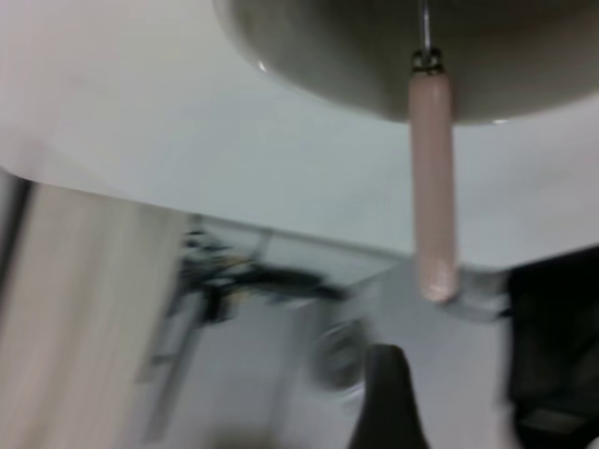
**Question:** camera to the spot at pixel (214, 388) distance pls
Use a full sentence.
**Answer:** In camera coordinates, the spot at pixel (214, 388) has a depth of 2113 mm.

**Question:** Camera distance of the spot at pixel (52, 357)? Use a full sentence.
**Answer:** Looking through the camera, the spot at pixel (52, 357) is about 626 mm away.

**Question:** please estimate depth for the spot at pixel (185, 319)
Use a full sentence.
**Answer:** By my estimate, the spot at pixel (185, 319) is 1652 mm from the camera.

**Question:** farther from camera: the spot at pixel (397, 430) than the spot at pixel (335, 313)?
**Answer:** no

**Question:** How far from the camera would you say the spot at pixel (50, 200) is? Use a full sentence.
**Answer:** In camera coordinates, the spot at pixel (50, 200) has a depth of 609 mm.

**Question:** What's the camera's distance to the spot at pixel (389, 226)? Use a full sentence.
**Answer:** The z-distance from the camera to the spot at pixel (389, 226) is 559 mm.

